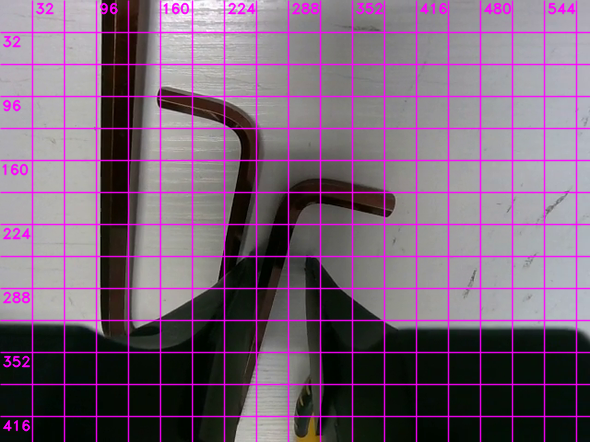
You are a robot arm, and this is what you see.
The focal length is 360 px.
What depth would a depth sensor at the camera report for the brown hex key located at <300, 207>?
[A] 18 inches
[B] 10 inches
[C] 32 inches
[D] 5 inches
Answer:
[D]
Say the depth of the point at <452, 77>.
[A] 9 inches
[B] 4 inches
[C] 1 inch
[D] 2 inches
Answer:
[B]
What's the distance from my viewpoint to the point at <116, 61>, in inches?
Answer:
4 inches.
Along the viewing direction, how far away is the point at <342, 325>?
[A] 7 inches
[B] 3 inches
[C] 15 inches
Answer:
[B]
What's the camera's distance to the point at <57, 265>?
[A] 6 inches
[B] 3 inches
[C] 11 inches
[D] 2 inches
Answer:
[A]
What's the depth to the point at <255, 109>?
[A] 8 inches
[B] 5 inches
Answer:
[B]
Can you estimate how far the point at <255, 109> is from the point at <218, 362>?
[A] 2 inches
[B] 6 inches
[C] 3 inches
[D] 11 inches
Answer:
[C]
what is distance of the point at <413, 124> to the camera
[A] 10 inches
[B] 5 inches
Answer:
[B]
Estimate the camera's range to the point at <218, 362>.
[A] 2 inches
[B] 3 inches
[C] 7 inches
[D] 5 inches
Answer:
[B]
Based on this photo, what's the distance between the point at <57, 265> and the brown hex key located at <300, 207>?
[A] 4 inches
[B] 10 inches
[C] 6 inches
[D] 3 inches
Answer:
[A]
